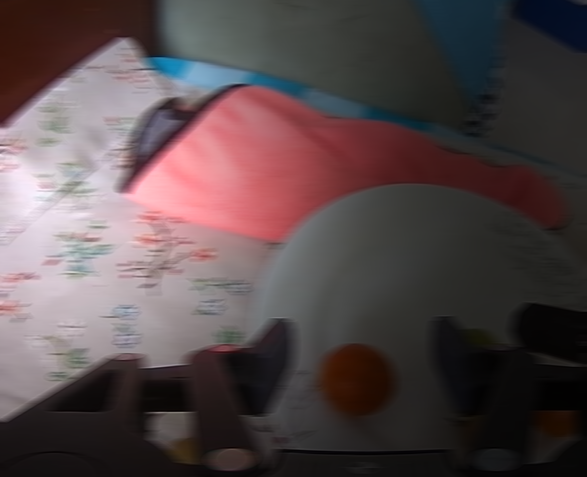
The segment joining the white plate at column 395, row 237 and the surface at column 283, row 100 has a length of 14 cm.
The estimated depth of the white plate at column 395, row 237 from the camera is 26 cm.
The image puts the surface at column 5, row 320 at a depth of 21 cm.
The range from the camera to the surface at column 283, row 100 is 32 cm.
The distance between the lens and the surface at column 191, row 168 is 26 cm.
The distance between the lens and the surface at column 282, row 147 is 28 cm.
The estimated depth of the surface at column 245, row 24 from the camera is 38 cm.
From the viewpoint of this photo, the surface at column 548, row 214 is 27 cm away.
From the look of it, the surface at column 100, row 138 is 31 cm from the camera.
